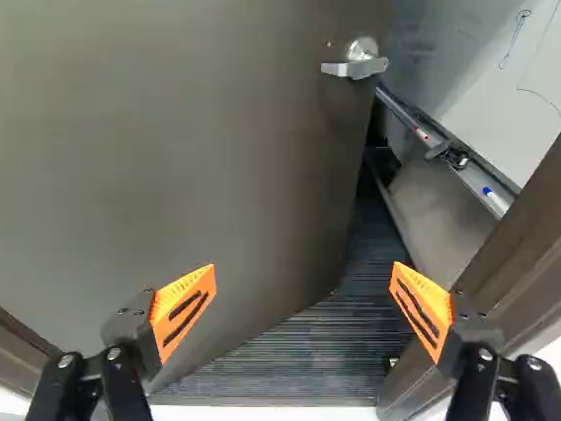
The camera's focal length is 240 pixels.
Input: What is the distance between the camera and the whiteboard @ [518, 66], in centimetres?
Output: Maybe 59.7 centimetres.
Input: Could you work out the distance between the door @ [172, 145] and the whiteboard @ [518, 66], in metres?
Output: Around 0.921 metres, point to point.
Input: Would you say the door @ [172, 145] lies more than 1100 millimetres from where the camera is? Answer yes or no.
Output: No.
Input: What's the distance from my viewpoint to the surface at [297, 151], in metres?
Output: Close to 0.608 metres.
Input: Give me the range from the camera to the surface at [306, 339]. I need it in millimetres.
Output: About 1009 millimetres from the camera.
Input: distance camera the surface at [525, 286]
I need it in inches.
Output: Close to 10.5 inches.
